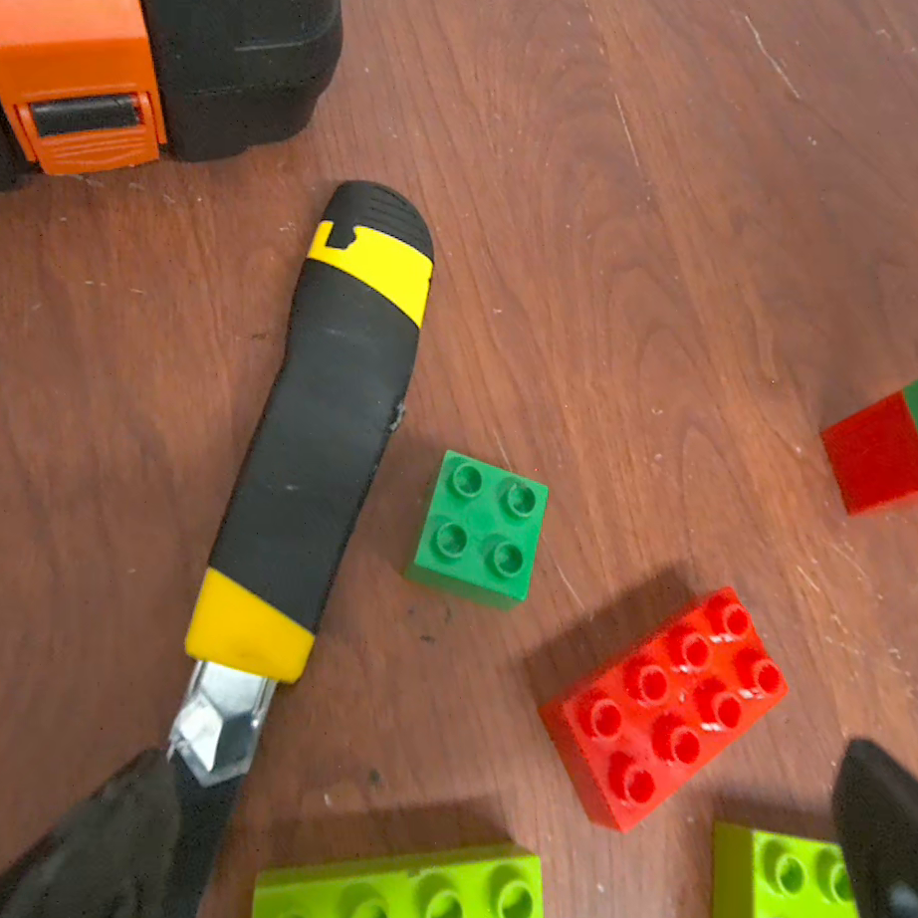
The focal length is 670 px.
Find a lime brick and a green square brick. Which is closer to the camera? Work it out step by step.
Lime brick: pixel (399, 907), depth ≈ 14.3 cm
Green square brick: pixel (479, 524), depth ≈ 18.2 cm
Depths: 14.3 < 18.2
Closer to the camera: lime brick
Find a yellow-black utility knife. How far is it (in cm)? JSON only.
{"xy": [315, 434], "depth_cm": 18.0}
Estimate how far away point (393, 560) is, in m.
0.19
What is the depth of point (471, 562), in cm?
17.7
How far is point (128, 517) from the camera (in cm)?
17.4
